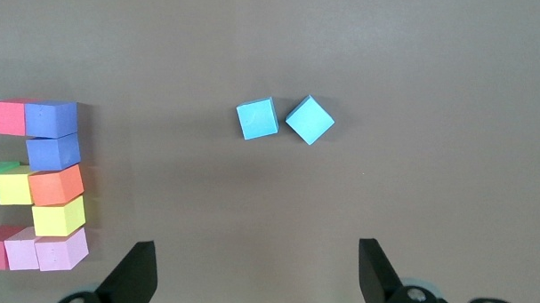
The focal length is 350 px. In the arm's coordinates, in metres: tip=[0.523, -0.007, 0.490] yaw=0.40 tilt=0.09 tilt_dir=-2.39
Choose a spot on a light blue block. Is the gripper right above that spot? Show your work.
Light blue block: pixel (309, 119)
Going straight down, the gripper lands at: (292, 117)
Offset right in the picture ≈ 0.029 m
Offset up in the picture ≈ -0.003 m
Picture right, in the arm's axes = (cos(yaw), sin(yaw)) = (cos(0.40), sin(0.40)) = (0.921, 0.389)
Picture up, in the arm's axes = (-sin(yaw), cos(yaw)) = (-0.389, 0.921)
Move = offset right × picture right + offset up × picture up = 0.029 × (0.921, 0.389) + (-0.003) × (-0.389, 0.921) = (0.028, 0.009) m
Goal = tip + move = (0.523, -0.007) + (0.028, 0.009) = (0.551, 0.002) m
Length of the move = √(0.028² + 0.009²) = 0.029 m
Lined up (within 0.02 m)? 0.029 ≥ 0.02, so no
